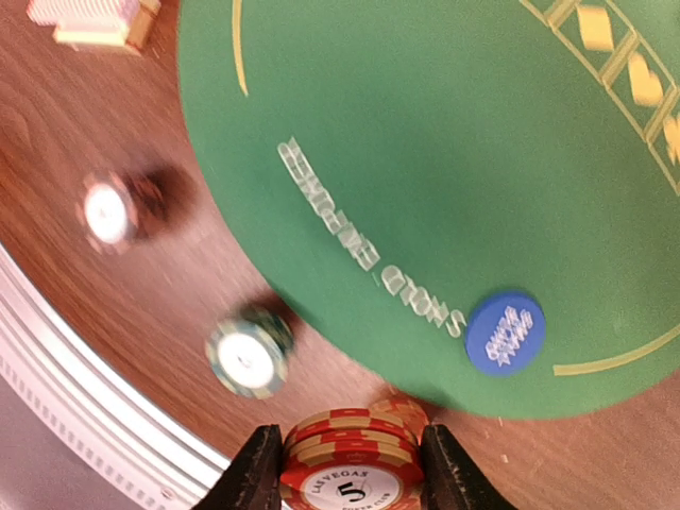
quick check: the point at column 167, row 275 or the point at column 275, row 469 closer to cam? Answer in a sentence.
It looks like the point at column 275, row 469 is nearer.
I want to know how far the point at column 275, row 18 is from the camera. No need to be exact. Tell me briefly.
6 in or so.
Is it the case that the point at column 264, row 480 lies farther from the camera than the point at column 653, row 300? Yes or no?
no
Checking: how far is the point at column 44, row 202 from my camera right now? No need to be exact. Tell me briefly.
Close to 7 in.
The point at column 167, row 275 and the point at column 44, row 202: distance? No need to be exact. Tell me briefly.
Close to 5 in.
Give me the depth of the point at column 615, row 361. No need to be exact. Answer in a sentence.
I'd say 7 in.
